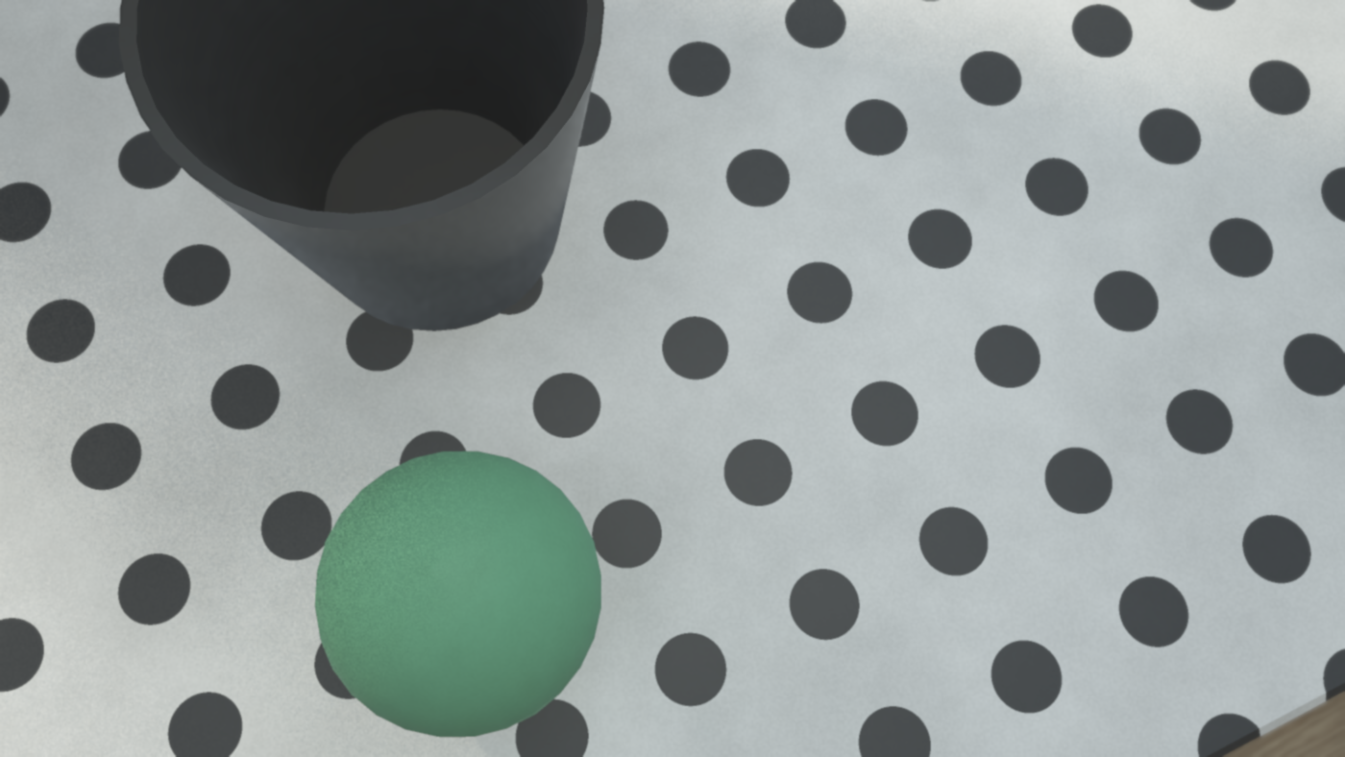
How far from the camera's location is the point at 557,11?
252 millimetres

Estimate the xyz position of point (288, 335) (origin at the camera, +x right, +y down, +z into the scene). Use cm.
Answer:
(-9.0, -1.0, 30.0)

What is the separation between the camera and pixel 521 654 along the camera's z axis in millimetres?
233

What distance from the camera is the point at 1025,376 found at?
30.2 centimetres

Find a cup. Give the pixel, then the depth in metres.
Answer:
[379, 134], 0.311 metres

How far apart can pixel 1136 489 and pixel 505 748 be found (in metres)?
0.155

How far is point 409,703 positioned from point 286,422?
0.088 m

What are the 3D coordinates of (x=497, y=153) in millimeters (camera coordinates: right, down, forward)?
(-43, -55, 311)

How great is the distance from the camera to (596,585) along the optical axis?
25.0cm

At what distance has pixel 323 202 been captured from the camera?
0.304m

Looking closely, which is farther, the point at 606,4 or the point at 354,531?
the point at 606,4

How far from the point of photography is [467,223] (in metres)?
0.224

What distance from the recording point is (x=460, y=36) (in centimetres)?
28.8

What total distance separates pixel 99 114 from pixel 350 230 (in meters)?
0.142

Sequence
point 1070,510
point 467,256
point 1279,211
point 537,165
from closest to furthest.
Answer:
1. point 537,165
2. point 467,256
3. point 1070,510
4. point 1279,211

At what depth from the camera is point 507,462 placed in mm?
252

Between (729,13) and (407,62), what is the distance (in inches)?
3.35

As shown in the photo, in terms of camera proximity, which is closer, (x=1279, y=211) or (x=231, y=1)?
(x=231, y=1)
